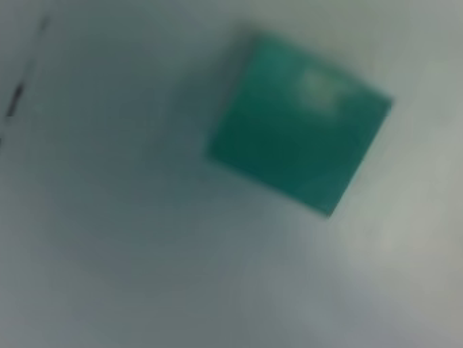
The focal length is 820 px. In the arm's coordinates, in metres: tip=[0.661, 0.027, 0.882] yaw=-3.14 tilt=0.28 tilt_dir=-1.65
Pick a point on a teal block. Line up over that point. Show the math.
Teal block: pixel (301, 122)
Going straight down, the gripper lands at: (225, 148)
Gap right in the picture ≈ 0.022 m
Gap up in the picture ≈ 0.009 m
Picture right, in the arm's axes = (cos(yaw), sin(yaw)) = (cos(-3.14), sin(-3.14)) = (-1.000, -0.002)
Picture up, in the arm's axes = (-sin(yaw), cos(yaw)) = (0.002, -1.000)
Move = gap right · picture right + gap up · picture up = 0.022 · (-1.000, -0.002) + 0.009 · (0.002, -1.000) = (-0.022, -0.009) m
Goal = tip + move = (0.661, 0.027) + (-0.022, -0.009) = (0.639, 0.018) m
Length of the move = √((-0.022)² + (-0.009)²) = 0.024 m
Lined up to begin with (within 0.02 m)? 0.024 ≥ 0.02, so no
